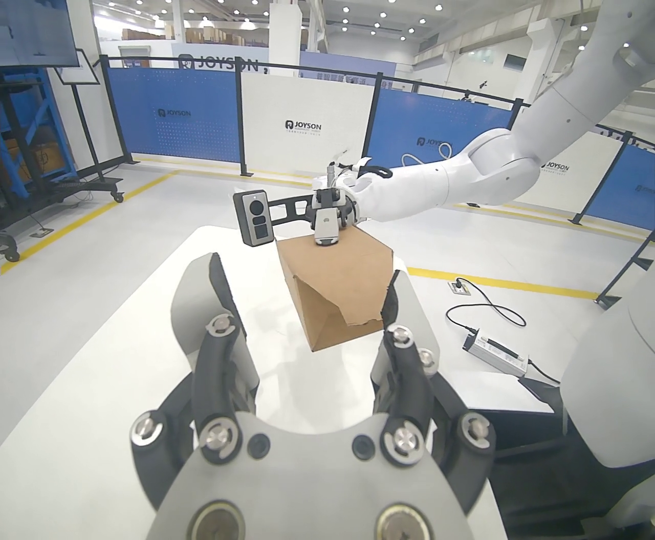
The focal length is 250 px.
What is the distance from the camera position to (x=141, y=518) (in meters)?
0.221

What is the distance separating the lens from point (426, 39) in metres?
4.854

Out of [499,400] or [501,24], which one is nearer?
[499,400]

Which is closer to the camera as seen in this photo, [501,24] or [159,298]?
[159,298]

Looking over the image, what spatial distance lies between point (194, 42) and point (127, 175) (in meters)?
2.556

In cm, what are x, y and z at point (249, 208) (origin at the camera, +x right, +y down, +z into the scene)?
(-6.9, -7.2, 26.6)

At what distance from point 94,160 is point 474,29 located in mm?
6289

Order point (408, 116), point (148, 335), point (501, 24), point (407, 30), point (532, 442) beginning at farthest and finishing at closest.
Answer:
point (407, 30)
point (501, 24)
point (408, 116)
point (532, 442)
point (148, 335)

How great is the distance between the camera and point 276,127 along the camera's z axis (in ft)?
8.769

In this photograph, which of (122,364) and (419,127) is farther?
(419,127)

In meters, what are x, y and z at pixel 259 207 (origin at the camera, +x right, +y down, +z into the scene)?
(-0.059, -0.075, 0.271)

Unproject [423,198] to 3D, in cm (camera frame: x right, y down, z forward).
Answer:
(17.4, -11.9, 38.0)

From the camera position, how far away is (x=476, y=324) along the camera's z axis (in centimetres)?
137.0

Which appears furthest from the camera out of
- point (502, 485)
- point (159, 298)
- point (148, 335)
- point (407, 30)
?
point (407, 30)

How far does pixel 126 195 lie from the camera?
7.417ft

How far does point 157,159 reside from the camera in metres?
3.093

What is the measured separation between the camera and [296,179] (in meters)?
3.020

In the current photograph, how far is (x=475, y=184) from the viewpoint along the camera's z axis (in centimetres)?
38.4

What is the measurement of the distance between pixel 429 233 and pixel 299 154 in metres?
1.707

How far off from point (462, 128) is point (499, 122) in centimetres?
38.6

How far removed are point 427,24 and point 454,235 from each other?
5423 millimetres

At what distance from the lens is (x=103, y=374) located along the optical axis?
333mm

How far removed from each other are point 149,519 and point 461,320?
5.110 feet
